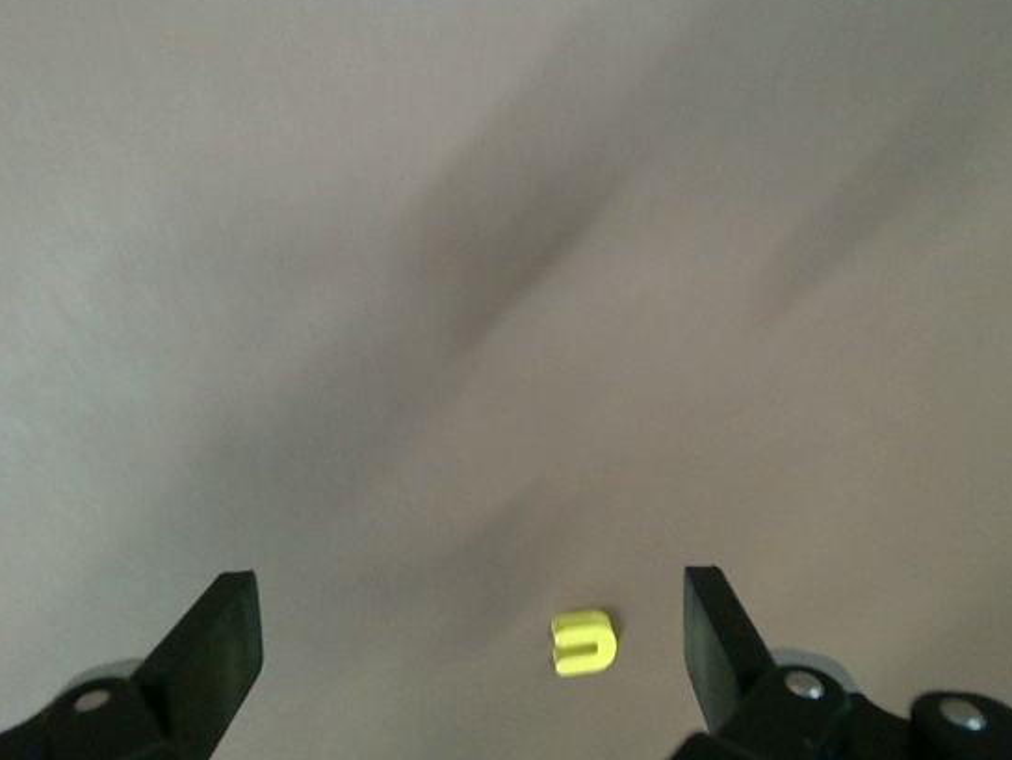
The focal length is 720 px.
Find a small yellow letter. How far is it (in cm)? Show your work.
Pixel: (583, 634)
Opposite edges: (556, 646), (615, 639)
Apparent size = √((615 - 556)² + (646 - 639)²) = 59 px
True size ≈ 2.3 cm
Depth = focal length · true size / apparent size = 720 · 2.3 / 59 = 28.1 cm
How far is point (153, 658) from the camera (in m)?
0.115
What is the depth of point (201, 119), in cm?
20.1
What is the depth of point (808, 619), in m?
0.293
